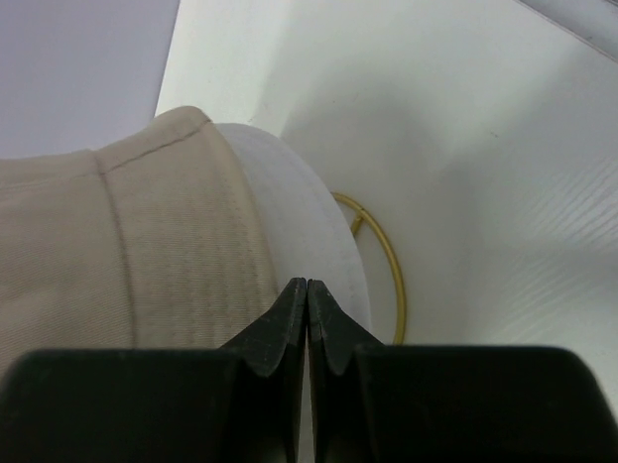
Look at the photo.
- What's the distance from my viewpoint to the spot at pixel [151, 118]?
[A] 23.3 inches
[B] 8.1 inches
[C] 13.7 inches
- A
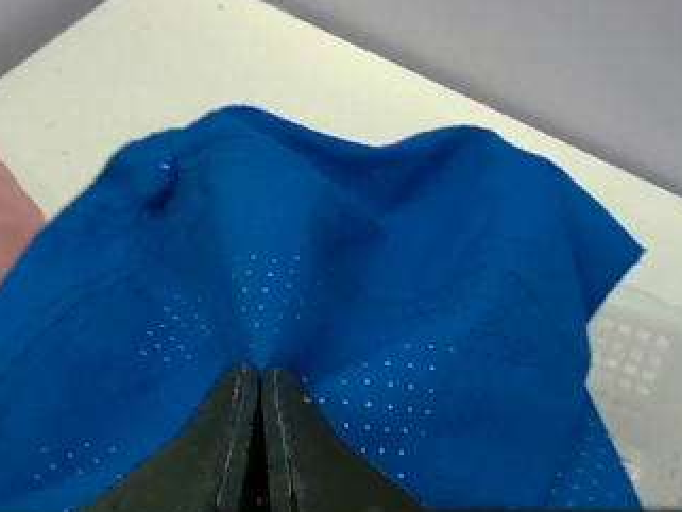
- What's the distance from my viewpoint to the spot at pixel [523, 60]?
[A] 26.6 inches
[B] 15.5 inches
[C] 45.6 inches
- A
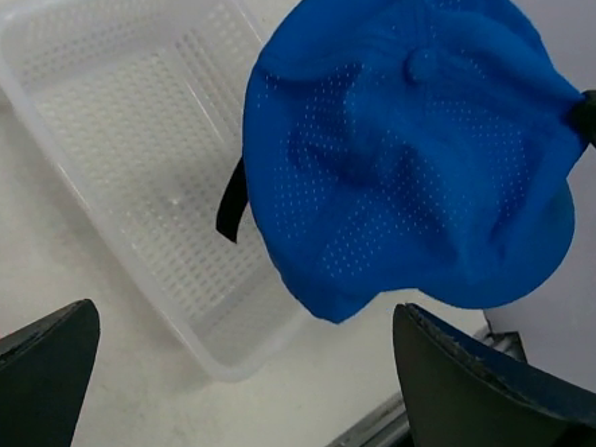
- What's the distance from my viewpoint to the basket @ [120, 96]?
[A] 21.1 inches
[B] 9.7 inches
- A
